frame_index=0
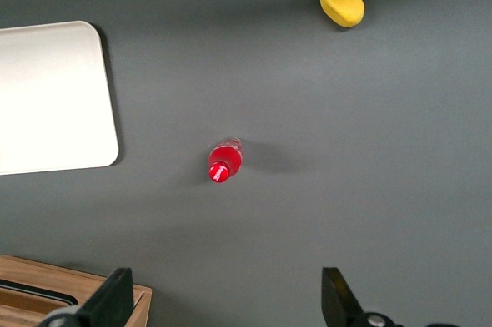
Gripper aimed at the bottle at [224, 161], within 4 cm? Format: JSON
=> {"result": true}
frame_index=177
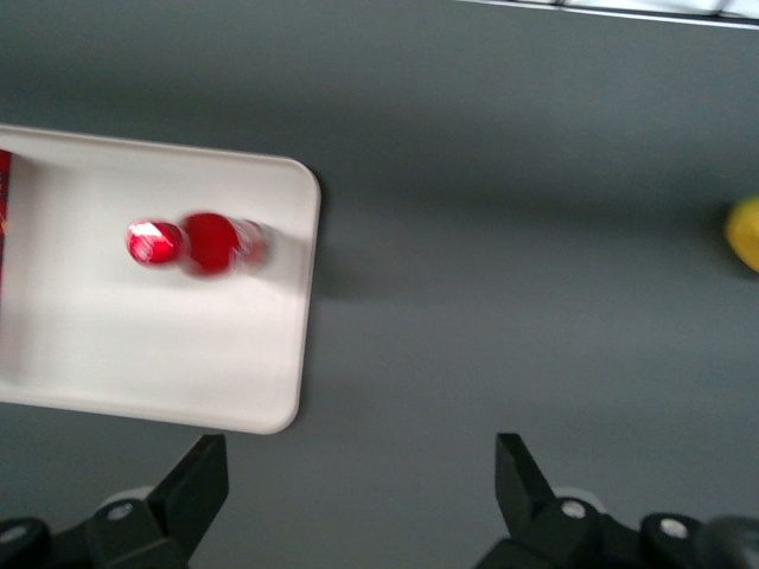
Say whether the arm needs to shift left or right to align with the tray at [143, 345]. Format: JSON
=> {"result": "left"}
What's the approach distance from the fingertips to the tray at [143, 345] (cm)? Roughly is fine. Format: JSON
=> {"result_cm": 29}
